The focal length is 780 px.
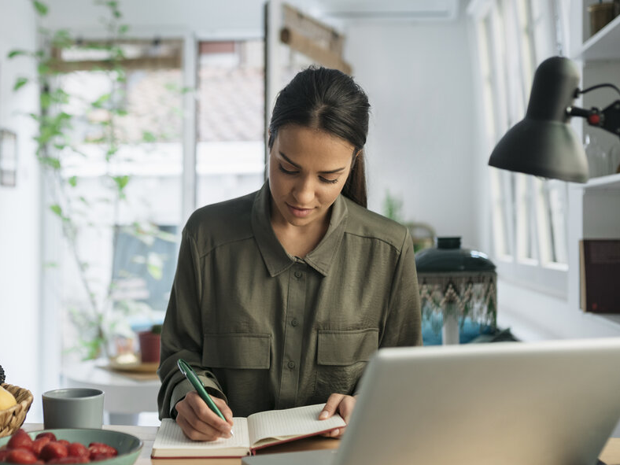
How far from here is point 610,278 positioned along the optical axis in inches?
95.6

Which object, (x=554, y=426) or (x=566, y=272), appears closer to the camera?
(x=554, y=426)

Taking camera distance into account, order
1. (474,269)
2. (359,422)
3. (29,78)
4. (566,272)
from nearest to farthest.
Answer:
(359,422), (474,269), (566,272), (29,78)

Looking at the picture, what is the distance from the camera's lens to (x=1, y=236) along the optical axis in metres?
4.52

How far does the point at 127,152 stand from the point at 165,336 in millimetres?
3615

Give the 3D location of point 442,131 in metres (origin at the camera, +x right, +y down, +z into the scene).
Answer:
(0.84, -0.64, 4.99)

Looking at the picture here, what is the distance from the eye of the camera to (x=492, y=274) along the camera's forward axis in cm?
230

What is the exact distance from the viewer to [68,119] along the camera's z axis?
471 centimetres

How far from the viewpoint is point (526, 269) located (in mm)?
3810

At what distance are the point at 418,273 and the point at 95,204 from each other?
125 inches

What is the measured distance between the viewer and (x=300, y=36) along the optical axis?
4176 millimetres

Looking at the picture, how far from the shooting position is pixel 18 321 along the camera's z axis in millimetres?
4713

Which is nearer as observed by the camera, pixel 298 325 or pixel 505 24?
pixel 298 325

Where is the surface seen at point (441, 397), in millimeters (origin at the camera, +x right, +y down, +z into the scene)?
(129, 163, 785)

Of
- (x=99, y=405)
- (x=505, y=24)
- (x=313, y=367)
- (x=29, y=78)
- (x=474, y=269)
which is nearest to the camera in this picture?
(x=99, y=405)

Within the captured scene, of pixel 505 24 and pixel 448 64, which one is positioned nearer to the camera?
pixel 505 24

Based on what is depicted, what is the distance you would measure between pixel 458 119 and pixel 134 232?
84.5 inches

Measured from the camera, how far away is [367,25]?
500 cm

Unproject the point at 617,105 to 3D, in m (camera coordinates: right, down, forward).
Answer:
(0.37, -0.15, 0.95)

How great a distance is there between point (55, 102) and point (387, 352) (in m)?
4.42

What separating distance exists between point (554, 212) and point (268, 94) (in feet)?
4.70

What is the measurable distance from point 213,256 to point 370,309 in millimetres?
325

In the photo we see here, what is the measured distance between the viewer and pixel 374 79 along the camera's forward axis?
5.01 m
